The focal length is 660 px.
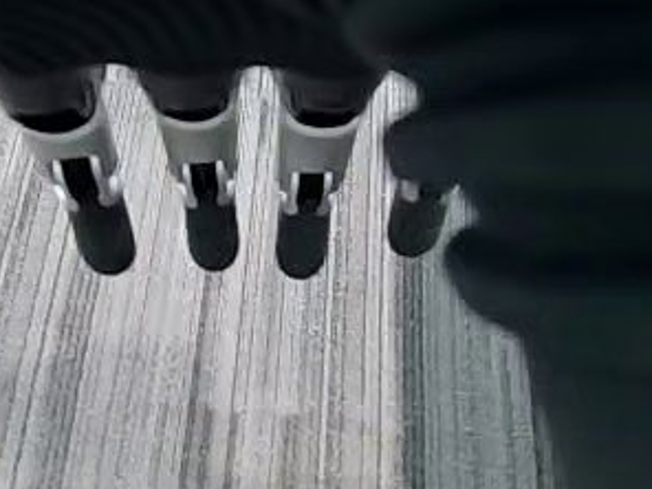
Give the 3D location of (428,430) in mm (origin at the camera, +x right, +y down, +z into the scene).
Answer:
(85, 158, 563)

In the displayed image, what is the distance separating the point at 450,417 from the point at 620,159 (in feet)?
1.780

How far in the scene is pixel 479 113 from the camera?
0.212 feet

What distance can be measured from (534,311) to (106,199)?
4.21 inches

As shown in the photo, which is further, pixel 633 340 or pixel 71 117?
pixel 71 117

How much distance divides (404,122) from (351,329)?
52.8cm

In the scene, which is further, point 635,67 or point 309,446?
point 309,446

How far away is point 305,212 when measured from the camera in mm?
175

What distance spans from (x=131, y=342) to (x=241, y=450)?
0.133 m

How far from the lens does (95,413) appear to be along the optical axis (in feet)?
1.704

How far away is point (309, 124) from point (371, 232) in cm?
50.3

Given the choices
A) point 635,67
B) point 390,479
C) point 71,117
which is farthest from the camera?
point 390,479

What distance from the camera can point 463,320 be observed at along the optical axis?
0.620 meters

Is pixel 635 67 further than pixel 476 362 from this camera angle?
No

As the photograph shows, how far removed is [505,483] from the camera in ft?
1.808

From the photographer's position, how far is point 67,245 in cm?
58.4

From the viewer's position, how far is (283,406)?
1.807ft

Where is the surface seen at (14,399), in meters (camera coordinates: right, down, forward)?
(-0.257, 0.128, 0.512)

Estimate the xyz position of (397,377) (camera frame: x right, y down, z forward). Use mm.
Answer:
(61, 117, 581)

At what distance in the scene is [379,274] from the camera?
2.057 feet

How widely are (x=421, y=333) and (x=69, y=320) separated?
0.312 meters

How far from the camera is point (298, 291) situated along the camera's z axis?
605mm

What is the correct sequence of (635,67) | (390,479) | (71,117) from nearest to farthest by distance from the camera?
(635,67) < (71,117) < (390,479)
